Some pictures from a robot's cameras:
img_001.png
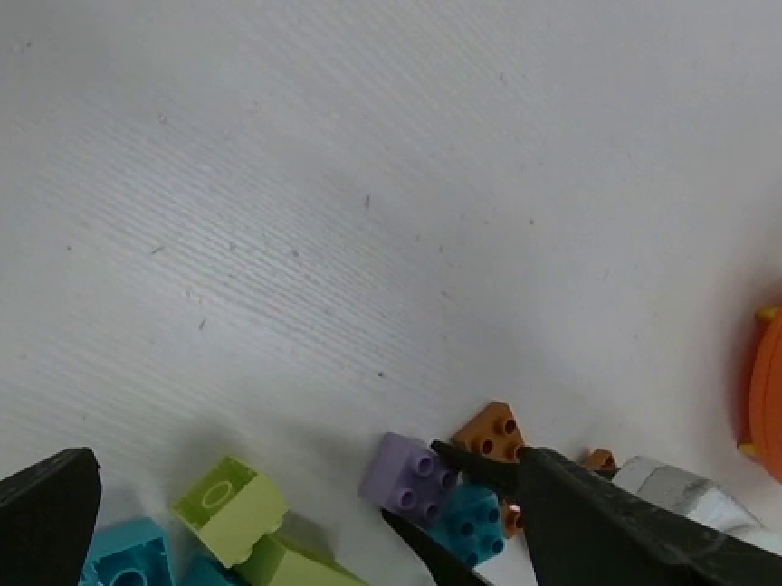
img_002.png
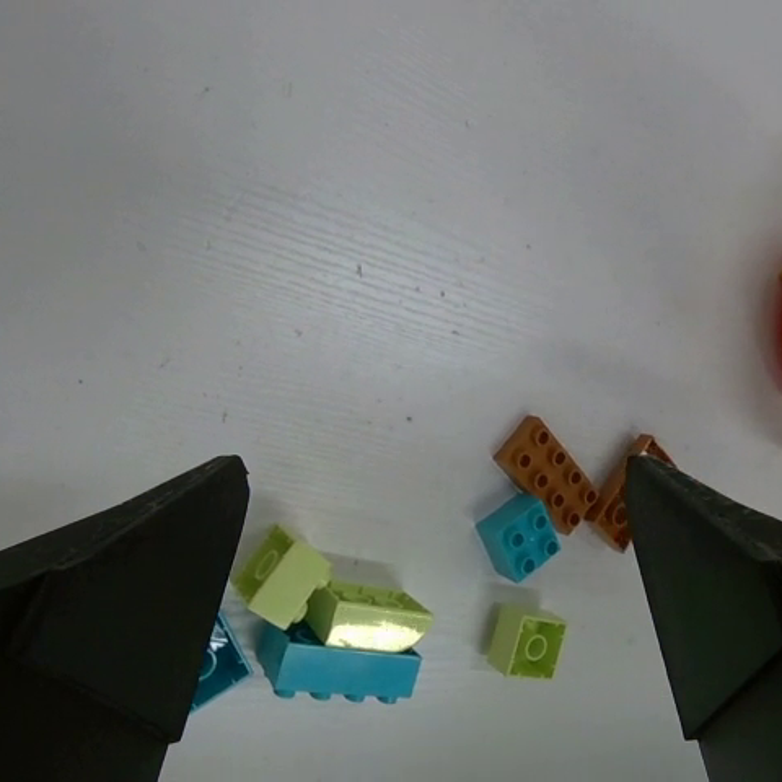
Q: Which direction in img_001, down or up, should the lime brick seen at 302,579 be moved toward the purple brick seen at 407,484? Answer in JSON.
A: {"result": "up"}
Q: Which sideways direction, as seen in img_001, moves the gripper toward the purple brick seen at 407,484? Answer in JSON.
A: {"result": "right"}
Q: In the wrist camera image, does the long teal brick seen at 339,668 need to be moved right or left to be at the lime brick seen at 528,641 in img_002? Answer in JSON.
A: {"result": "right"}
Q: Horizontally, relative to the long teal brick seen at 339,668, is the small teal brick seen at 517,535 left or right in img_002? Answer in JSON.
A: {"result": "right"}
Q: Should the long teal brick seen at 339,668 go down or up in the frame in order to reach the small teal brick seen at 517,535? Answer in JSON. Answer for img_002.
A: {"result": "up"}
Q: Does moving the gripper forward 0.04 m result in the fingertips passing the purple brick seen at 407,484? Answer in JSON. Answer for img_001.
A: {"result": false}
